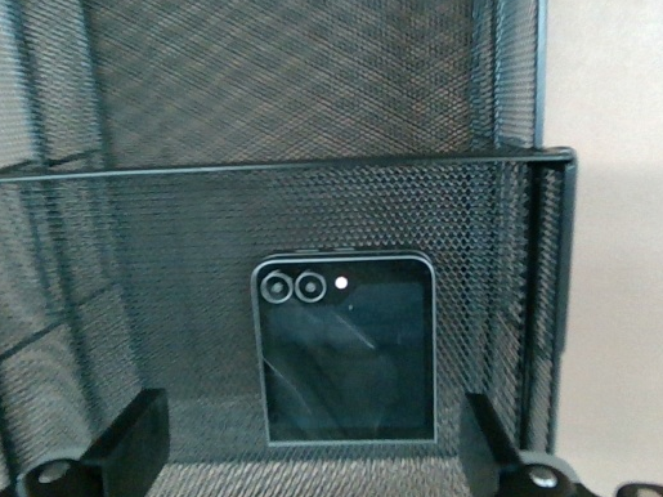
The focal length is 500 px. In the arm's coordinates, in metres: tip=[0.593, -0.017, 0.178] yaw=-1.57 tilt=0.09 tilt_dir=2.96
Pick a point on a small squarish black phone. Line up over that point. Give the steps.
Small squarish black phone: pixel (346, 350)
Spot straight below the gripper: (326, 345)
Gap right in the picture ≈ 0.008 m
Gap up in the picture ≈ -0.003 m
Picture right, in the arm's axes = (cos(yaw), sin(yaw)) = (cos(-1.57), sin(-1.57)) = (0.001, -1.000)
Picture up, in the arm's axes = (-sin(yaw), cos(yaw)) = (1.000, 0.001)
Move = gap right × picture right + gap up × picture up = 0.008 × (0.001, -1.000) + (-0.003) × (1.000, 0.001) = (-0.003, -0.008) m
Target = tip + move = (0.593, -0.017) + (-0.003, -0.008) = (0.590, -0.025) m
Length of the move = √((-0.003)² + (-0.008)²) = 0.009 m
Lined up to begin with (within 0.02 m)? 0.009 < 0.02, so yes
